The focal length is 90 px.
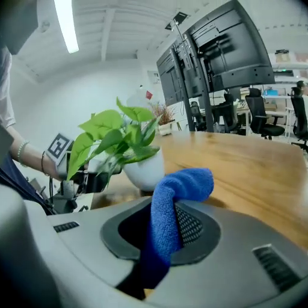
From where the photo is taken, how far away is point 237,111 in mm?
1228

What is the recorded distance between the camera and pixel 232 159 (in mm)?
192

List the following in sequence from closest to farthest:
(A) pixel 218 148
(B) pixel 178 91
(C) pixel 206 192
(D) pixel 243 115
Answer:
(C) pixel 206 192, (A) pixel 218 148, (B) pixel 178 91, (D) pixel 243 115

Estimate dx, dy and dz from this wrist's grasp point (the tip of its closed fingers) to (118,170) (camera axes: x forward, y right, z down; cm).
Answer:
(10.6, -9.2, -1.2)

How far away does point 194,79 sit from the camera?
584 mm

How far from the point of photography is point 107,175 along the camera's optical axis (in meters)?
0.221

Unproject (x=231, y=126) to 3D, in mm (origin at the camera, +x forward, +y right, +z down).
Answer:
(1247, 1368, -506)

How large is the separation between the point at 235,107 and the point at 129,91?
222.7 cm

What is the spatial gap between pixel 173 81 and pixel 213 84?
0.511m

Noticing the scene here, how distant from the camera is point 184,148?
1.174ft

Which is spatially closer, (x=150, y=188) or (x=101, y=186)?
(x=150, y=188)

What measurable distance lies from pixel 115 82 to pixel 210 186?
2.508 m

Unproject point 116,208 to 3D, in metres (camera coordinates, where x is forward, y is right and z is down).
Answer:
(0.073, -0.034, 0.049)

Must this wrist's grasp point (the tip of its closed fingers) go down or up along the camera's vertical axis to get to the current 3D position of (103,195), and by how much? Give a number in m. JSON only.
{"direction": "down", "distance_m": 0.066}

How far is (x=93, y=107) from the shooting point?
1.669 meters

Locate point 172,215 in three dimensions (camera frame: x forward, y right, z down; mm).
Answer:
(78, 17, 60)

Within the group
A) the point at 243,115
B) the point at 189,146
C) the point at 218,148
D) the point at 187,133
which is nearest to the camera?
the point at 218,148

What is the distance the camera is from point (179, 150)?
357 mm

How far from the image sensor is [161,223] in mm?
72

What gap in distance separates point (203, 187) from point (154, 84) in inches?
102.16

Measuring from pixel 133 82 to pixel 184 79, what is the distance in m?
1.725

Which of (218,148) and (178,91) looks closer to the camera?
(218,148)

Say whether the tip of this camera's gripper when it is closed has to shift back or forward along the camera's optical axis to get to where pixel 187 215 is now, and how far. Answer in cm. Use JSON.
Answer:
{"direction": "back", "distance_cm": 4.2}

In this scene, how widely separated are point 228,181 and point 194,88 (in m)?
0.808

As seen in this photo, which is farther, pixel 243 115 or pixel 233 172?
pixel 243 115

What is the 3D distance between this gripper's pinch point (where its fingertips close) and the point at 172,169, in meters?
0.152

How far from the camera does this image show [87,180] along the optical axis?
20.8cm
